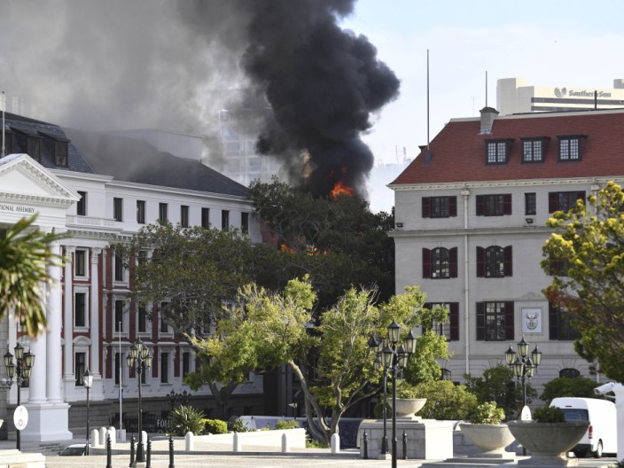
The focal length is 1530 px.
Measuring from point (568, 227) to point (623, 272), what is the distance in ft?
8.64

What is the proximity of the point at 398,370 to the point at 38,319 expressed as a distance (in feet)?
135

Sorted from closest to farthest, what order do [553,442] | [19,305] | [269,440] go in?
[19,305], [553,442], [269,440]

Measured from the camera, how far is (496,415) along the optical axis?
156 feet

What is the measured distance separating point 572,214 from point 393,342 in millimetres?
8312

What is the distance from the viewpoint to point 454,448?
195ft

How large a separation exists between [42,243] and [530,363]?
46.2m

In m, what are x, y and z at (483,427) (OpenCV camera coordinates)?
(5.30, 5.98, 47.16)

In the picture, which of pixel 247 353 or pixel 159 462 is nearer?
pixel 159 462

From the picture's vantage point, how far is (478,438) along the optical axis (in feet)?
156

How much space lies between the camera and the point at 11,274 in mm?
27047

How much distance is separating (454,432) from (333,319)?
14648 millimetres

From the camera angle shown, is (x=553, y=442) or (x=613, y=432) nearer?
(x=553, y=442)

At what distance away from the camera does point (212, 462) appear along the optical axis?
55.1m

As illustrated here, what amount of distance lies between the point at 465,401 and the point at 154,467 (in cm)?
2334

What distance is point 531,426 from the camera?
38875 millimetres

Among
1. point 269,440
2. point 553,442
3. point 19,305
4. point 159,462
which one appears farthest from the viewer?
point 269,440

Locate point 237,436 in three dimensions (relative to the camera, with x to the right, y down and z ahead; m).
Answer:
(-3.12, 8.54, 64.37)

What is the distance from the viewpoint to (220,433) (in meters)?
74.7

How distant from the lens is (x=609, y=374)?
38094mm

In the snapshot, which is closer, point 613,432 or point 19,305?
point 19,305

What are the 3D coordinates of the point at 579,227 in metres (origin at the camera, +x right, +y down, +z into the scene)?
(7.20, -0.18, 41.12)

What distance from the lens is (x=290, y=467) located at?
51.0 m
